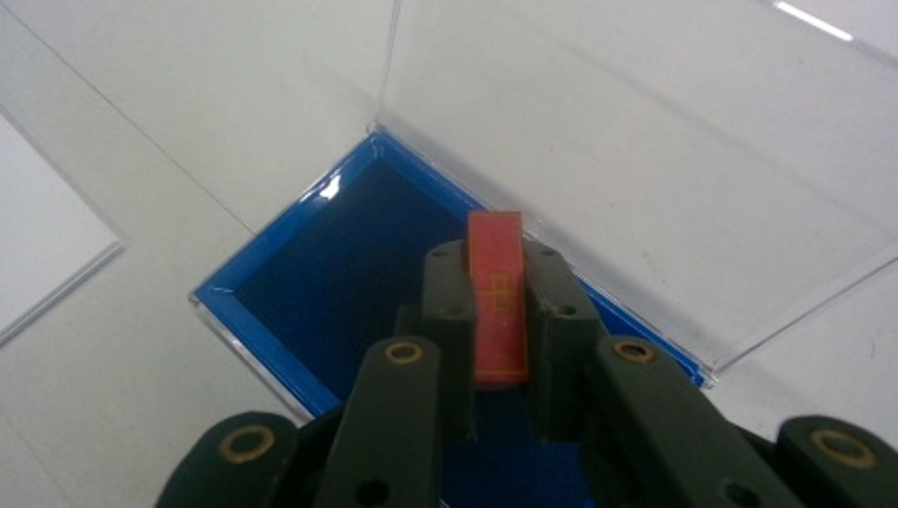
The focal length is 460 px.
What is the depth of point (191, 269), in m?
0.161
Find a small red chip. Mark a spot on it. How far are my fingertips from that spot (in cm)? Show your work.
Where the fingertips would meet: at (484, 280), depth: about 11.2 cm
Small red chip: at (494, 227), depth: about 9.6 cm
Forward = object depth - fingertip depth = 9.6 - 11.2 = -1.6 cm
Right of the fingertips: about 0.1 cm
Down from the fingertips: about -1.2 cm
Straight-line distance = sqrt(forward^2 + right^2 + down^2) = sqrt((-1.6)^2 + 0.1^2 + (-1.2)^2) = 2.0 cm
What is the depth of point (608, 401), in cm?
6.4
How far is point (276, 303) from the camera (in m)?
0.141
